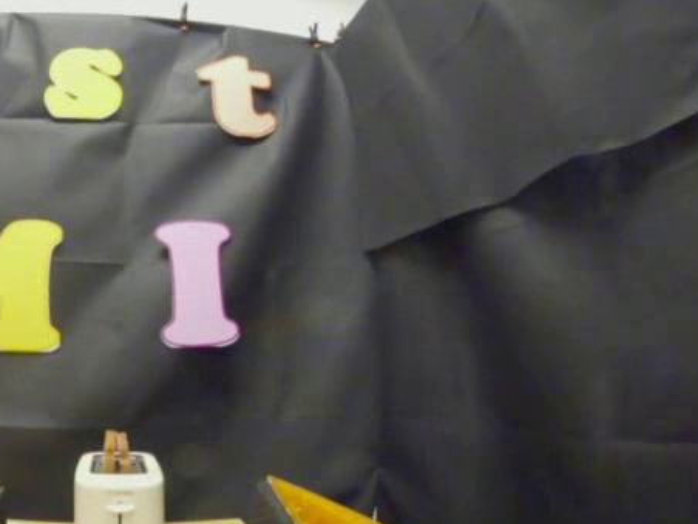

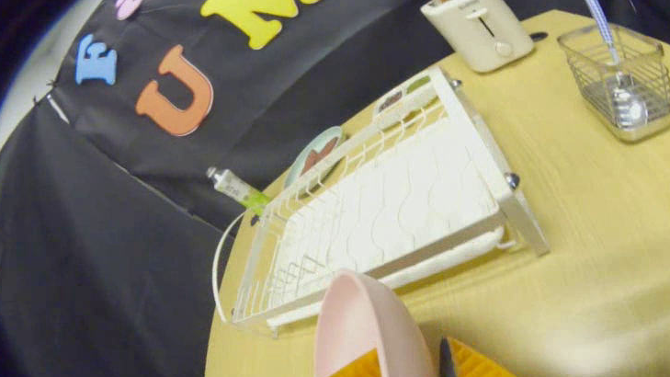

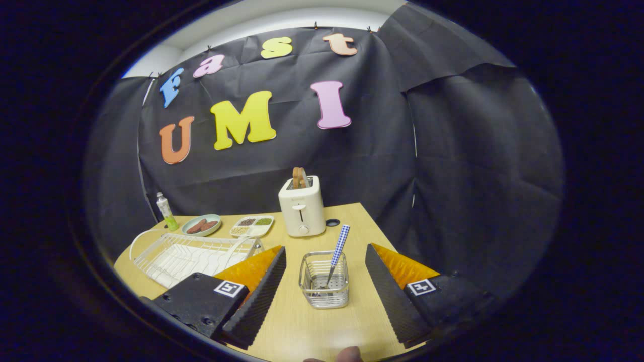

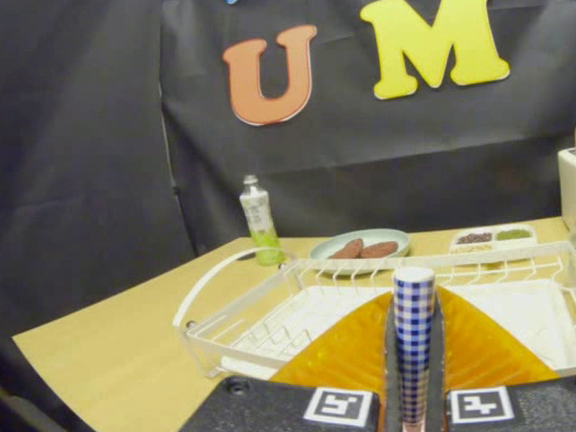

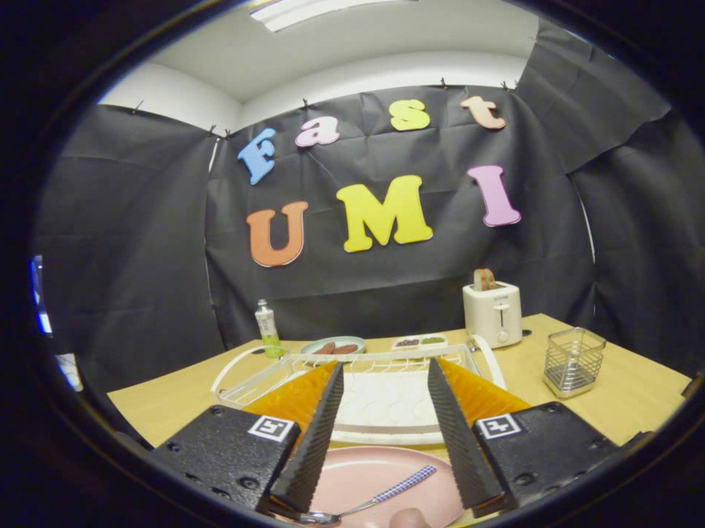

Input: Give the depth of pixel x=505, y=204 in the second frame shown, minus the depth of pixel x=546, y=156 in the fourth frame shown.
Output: -49.7 centimeters
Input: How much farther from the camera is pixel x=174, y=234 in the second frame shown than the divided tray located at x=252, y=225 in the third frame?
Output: 42.6 centimeters
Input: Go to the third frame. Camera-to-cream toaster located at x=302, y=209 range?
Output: 45.3 centimeters
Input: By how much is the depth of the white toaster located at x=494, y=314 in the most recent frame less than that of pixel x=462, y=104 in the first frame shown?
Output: 45.3 centimeters
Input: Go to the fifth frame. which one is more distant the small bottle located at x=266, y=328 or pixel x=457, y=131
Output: pixel x=457, y=131
